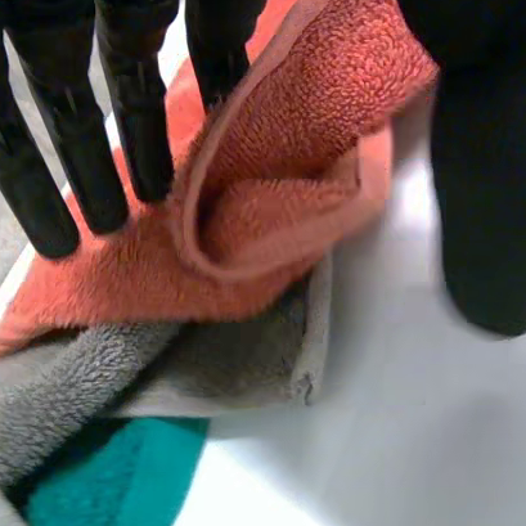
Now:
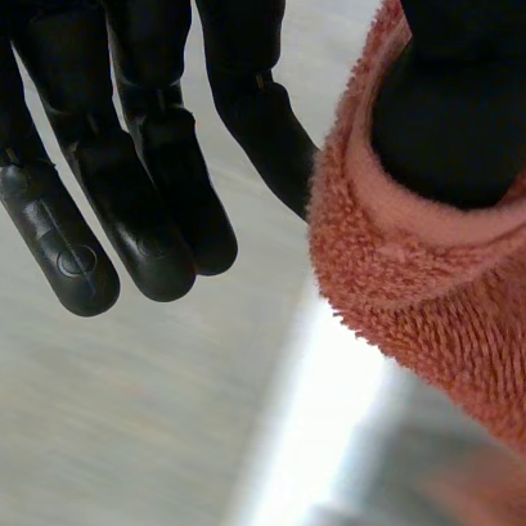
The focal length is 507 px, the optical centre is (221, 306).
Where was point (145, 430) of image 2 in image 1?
out of view
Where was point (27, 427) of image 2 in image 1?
out of view
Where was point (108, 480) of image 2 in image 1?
out of view
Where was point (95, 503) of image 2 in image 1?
out of view
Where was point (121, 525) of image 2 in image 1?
out of view
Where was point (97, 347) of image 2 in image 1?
out of view
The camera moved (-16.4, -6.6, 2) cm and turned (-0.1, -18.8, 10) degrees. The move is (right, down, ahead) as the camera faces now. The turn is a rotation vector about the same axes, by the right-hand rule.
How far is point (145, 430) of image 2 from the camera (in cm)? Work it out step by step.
In image 1: out of view, so can't triangulate
Depth: about 56.8 cm
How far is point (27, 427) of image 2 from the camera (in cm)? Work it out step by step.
In image 1: out of view, so can't triangulate
Depth: about 53.3 cm
